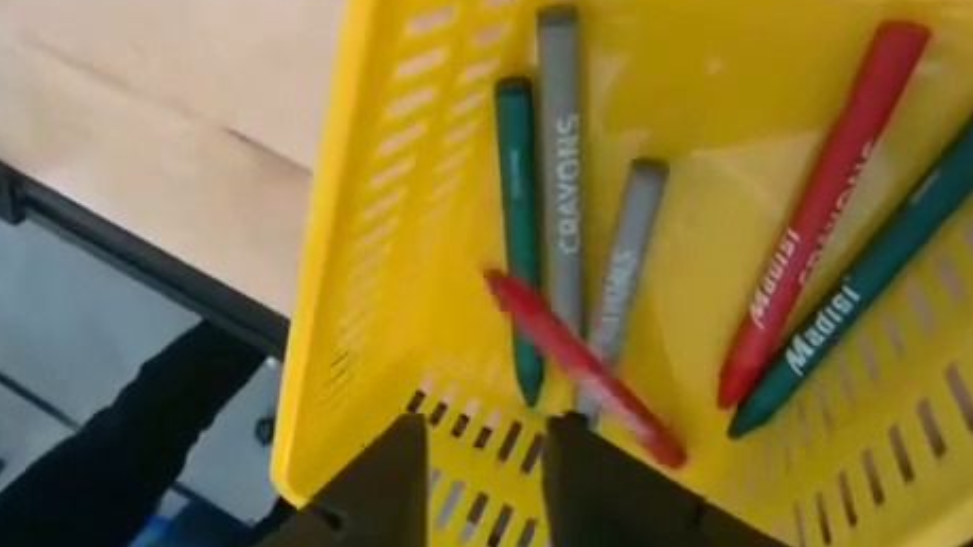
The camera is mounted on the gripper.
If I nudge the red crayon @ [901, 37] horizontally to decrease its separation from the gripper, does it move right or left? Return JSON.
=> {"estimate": "left"}
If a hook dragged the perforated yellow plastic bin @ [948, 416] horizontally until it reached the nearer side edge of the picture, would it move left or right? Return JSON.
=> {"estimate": "right"}
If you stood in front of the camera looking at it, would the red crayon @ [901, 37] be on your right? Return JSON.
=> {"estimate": "no"}
